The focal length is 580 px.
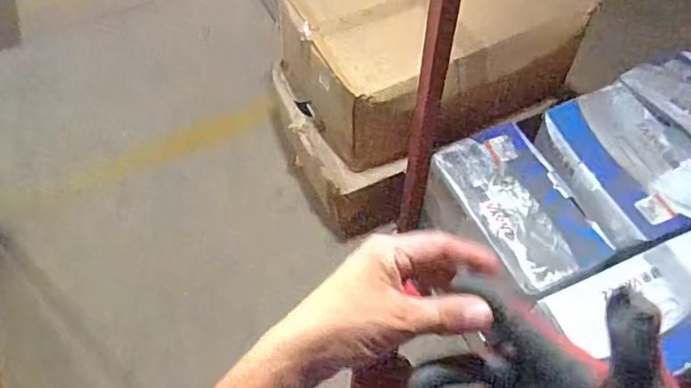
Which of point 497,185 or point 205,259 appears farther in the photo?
point 205,259

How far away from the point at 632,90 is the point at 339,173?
80.2cm

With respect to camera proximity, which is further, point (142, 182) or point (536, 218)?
point (142, 182)

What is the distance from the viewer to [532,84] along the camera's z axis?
1435mm

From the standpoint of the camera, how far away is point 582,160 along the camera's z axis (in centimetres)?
138.7

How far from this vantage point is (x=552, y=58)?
54.73 inches

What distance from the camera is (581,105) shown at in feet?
4.761

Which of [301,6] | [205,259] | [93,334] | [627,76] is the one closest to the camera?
[301,6]

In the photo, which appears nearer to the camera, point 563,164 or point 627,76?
point 563,164

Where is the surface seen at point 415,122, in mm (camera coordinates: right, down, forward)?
(153, -157, 1258)

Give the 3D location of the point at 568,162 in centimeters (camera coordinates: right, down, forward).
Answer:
(54.1, -7.7, 139.4)

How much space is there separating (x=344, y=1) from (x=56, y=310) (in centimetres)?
118.4

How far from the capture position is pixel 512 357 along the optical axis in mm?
375

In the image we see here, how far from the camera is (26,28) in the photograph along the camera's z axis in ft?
8.077

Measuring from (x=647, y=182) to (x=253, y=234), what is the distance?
118.6 cm

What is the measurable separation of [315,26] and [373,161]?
0.351m

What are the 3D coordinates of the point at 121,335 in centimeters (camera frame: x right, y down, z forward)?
(-68.1, 43.2, 174.9)

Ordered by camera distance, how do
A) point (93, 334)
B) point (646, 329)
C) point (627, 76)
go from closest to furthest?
point (646, 329), point (627, 76), point (93, 334)

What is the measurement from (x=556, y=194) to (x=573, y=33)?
1.262 ft

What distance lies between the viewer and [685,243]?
126.0cm

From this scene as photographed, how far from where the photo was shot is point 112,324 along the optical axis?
1745 millimetres

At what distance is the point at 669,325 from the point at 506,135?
1.798 ft

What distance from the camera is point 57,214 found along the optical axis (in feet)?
5.985
